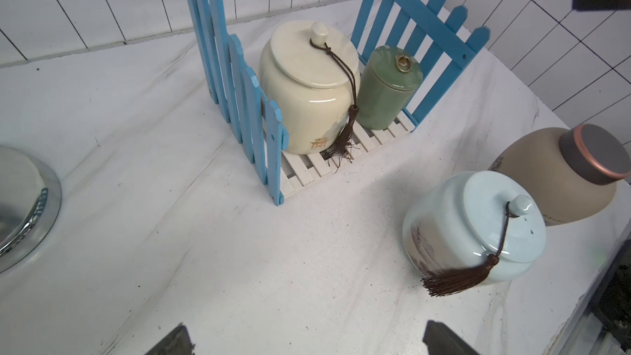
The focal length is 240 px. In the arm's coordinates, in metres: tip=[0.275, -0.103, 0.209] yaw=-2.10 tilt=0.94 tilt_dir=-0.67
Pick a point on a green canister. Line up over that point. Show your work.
Green canister: pixel (392, 76)
Where the gripper would land: (268, 327)
Error right in the image ≈ 0.132 m
Error up in the image ≈ 0.270 m
Image right, in the arm's axes = (cos(yaw), sin(yaw)) = (cos(-2.10), sin(-2.10)) = (-0.505, -0.863)
Image up, in the arm's axes = (-sin(yaw), cos(yaw)) = (0.863, -0.505)
Move = error right × image right + error up × image up = 0.132 × (-0.505, -0.863) + 0.270 × (0.863, -0.505) = (0.166, -0.250) m
Goal = tip + move = (0.275, -0.103) + (0.166, -0.250) = (0.441, -0.353) m
Distance to move = √(0.166² + (-0.250)²) = 0.300 m
Lined up already (within 0.02 m)? 0.300 ≥ 0.02, so no
